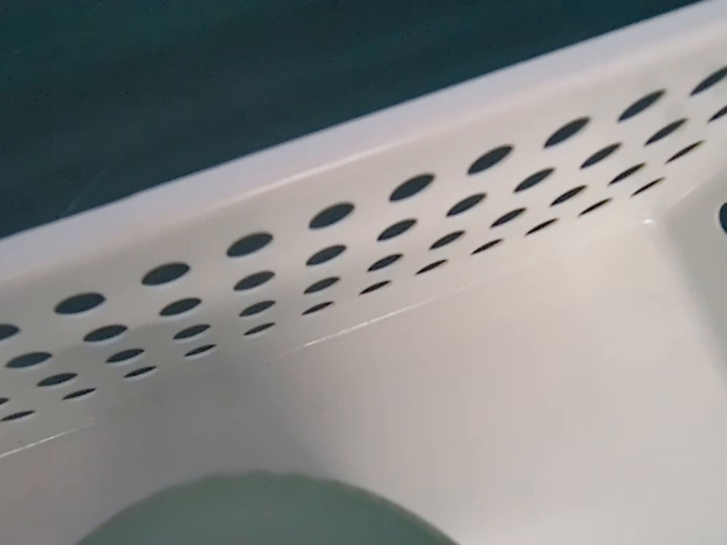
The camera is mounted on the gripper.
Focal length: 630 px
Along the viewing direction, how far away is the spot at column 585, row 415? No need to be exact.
Roughly 17 centimetres from the viewpoint.

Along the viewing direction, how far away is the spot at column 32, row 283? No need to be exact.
Roughly 9 centimetres from the viewpoint.

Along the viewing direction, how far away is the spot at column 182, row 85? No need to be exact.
Roughly 18 centimetres from the viewpoint.

